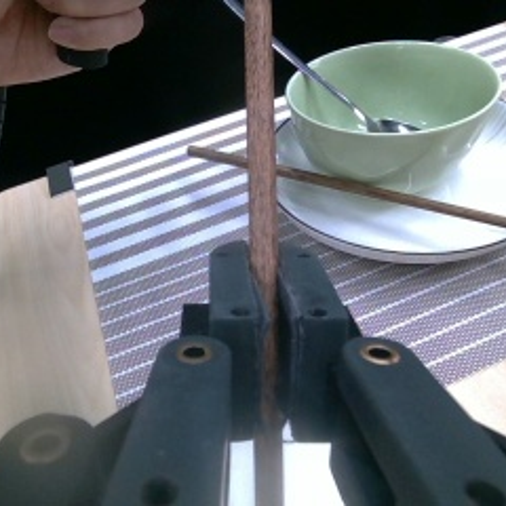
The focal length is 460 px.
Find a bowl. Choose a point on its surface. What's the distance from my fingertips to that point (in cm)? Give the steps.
Where the fingertips would meet: at (254, 286), depth ≈ 11.2 cm
Bowl: at (422, 83), depth ≈ 30.7 cm
Ahead = object depth − fingertip depth = 30.7 − 11.2 = 19.5 cm
Right of the fingertips ≈ 12.9 cm
Down from the fingertips ≈ -12.2 cm
Straight-line distance = √(ahead² + right² + down²) = √(19.5² + 12.9² + (-12.2)²) = 26.4 cm
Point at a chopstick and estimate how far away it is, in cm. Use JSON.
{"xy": [205, 152], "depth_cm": 31.8}
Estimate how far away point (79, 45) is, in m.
0.209
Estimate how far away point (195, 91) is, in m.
1.245
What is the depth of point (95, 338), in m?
0.270
